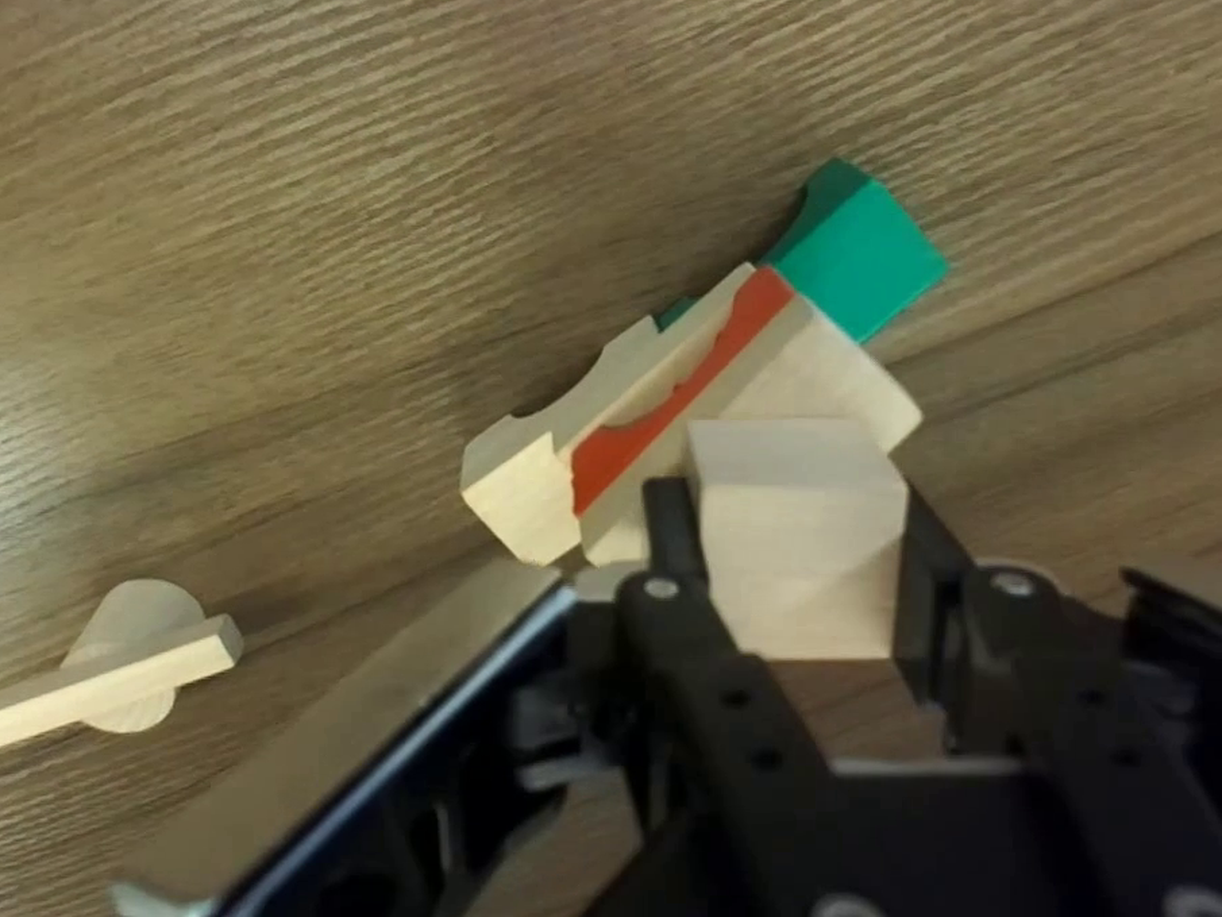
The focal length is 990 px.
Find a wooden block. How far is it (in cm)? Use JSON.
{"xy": [798, 482], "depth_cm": 14.9}
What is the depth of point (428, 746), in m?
0.096
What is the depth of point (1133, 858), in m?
0.074
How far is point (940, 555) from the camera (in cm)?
13.9
